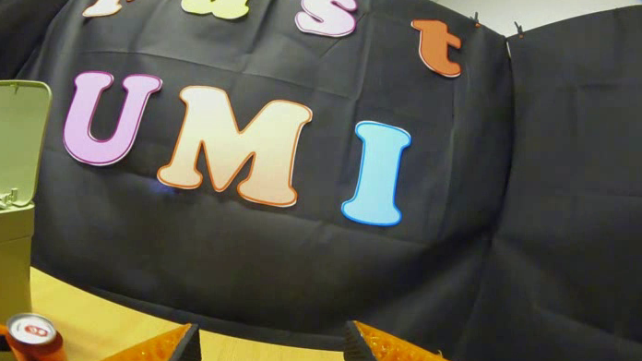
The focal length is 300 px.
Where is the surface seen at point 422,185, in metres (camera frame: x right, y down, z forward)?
(0.298, 0.007, 0.852)

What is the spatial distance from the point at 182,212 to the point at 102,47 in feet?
2.220

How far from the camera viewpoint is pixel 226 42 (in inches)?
30.77

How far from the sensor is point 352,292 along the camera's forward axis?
0.793 meters

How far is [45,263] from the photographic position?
60.8 centimetres

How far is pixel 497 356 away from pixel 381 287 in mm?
531

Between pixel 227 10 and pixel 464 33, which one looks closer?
pixel 227 10

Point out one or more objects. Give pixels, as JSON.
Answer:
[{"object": "can", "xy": [35, 336]}, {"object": "bin", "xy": [7, 271]}]

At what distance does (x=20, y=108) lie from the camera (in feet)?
0.848

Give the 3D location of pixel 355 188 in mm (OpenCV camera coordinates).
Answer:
(93, 22, 808)

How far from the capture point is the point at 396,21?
2.994 feet

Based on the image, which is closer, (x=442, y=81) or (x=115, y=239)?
(x=115, y=239)

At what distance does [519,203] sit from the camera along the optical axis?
2.861 feet

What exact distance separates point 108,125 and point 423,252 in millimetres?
996

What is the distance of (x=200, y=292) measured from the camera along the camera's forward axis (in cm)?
70.4

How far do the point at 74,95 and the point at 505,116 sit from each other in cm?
145.1

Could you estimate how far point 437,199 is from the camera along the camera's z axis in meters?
0.859
